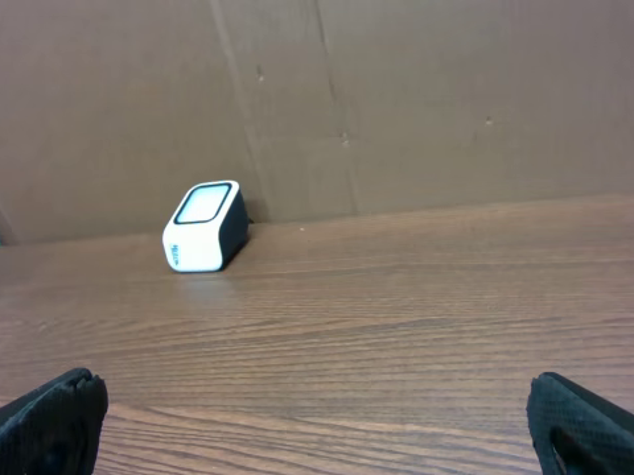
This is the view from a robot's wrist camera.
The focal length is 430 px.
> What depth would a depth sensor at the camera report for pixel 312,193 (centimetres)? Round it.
66 cm
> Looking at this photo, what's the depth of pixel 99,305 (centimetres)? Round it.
57 cm
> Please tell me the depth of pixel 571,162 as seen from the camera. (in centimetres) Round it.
54 cm
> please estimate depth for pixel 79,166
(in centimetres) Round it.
78 cm
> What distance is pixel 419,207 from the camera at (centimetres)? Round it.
62 cm
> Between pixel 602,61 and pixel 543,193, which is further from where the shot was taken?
Pixel 543,193
